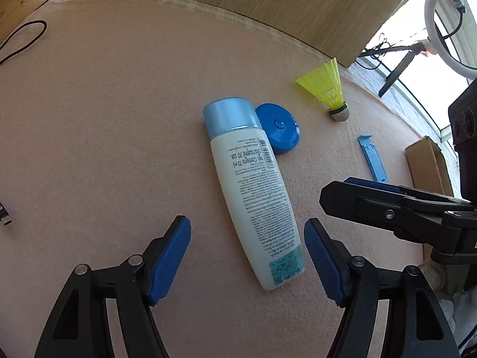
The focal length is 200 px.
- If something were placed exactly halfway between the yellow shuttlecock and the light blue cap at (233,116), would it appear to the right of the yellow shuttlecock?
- No
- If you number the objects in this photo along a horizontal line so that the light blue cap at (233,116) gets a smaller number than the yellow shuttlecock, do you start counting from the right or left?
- Left
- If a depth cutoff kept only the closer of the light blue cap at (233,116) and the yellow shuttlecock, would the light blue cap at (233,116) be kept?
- Yes
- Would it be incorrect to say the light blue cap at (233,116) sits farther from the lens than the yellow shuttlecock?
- Yes
